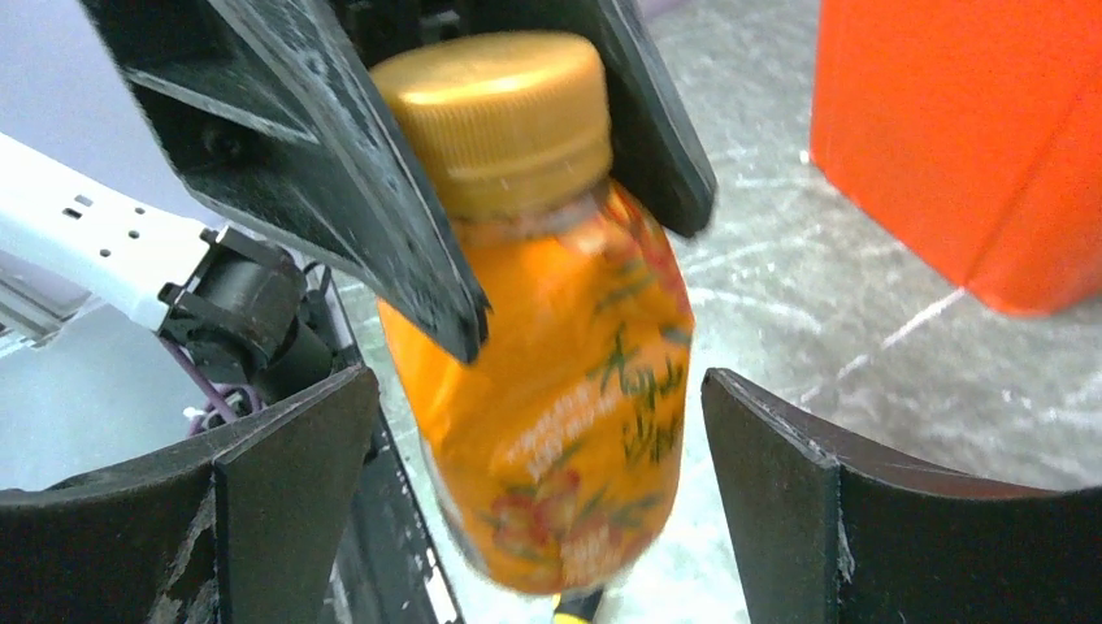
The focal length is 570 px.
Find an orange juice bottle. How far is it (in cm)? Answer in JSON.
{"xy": [549, 421], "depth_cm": 10.0}
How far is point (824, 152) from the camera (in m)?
0.478
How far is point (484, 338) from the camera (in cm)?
8.0
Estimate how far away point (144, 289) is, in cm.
33.3
